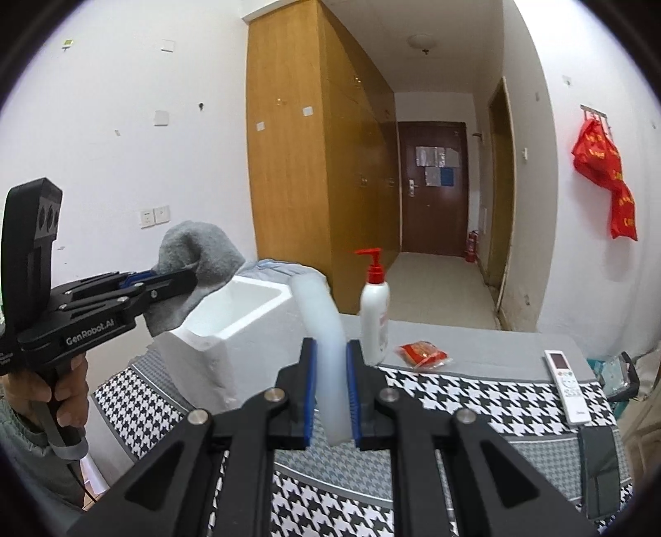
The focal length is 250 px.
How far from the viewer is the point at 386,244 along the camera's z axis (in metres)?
2.945

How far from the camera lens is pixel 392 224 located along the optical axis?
322.6cm

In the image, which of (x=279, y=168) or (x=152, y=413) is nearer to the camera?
(x=152, y=413)

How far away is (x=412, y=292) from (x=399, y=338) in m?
2.115

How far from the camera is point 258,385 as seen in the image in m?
0.284

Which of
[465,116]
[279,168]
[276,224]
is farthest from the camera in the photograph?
[465,116]

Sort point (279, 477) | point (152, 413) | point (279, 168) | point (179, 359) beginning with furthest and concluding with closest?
point (279, 168) → point (152, 413) → point (179, 359) → point (279, 477)

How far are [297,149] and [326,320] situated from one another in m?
1.501

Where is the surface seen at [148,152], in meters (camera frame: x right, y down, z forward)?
(-0.897, -0.630, 0.878)

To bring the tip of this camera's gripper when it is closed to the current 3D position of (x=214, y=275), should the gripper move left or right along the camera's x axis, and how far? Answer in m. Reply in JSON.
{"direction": "left", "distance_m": 0.087}

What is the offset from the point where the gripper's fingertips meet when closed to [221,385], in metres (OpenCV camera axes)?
(-0.118, 0.075, 0.105)

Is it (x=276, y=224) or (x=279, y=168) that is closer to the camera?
(x=279, y=168)

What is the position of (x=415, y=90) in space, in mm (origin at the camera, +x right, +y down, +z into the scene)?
(1263, -2848, 2837)

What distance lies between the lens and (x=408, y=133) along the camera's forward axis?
10.417ft

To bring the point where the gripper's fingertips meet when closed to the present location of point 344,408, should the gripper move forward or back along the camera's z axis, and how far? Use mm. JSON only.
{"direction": "back", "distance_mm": 20}

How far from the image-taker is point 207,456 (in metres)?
0.054

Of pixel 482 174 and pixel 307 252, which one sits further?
pixel 482 174

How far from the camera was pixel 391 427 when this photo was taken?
6.8 cm

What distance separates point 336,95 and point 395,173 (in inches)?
85.88

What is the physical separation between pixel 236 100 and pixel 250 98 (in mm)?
105

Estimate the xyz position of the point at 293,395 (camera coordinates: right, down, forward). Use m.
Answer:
(-0.013, 0.039, 0.080)

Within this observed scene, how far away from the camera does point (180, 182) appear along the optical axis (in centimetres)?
110.2

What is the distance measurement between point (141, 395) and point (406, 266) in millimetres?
3237

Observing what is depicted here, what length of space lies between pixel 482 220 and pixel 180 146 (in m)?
3.373

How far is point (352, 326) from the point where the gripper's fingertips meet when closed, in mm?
424

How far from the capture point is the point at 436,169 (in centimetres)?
321.9

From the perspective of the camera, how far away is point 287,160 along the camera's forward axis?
1431mm
